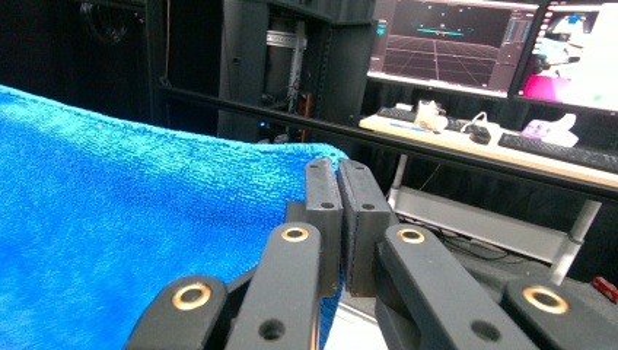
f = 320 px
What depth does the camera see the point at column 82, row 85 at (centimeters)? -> approximately 118.4 cm
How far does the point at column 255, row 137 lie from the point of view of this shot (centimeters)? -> approximately 152.5 cm
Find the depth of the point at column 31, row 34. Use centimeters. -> approximately 101.5 cm
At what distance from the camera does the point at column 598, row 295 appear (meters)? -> approximately 1.590 m
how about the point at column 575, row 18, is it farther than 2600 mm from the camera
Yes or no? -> no
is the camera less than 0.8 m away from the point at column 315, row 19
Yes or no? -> no
